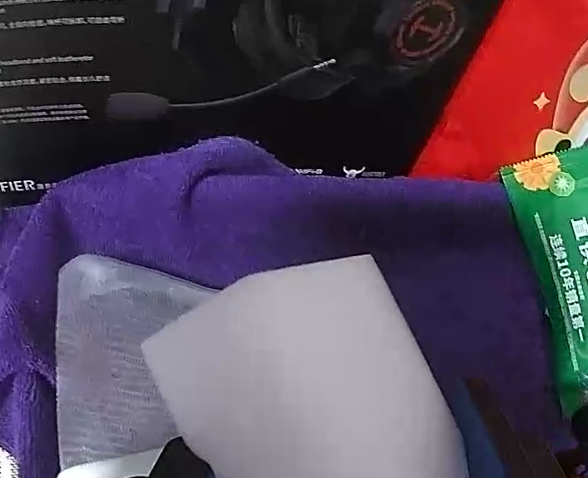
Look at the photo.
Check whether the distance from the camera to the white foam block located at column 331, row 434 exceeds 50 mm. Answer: yes
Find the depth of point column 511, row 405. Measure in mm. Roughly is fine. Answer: 194 mm
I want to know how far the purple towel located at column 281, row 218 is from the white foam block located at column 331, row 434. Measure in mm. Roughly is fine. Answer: 126 mm
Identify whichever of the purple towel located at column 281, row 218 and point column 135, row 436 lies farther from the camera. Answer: the purple towel located at column 281, row 218
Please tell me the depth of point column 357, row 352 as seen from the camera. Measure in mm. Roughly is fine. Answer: 92 mm
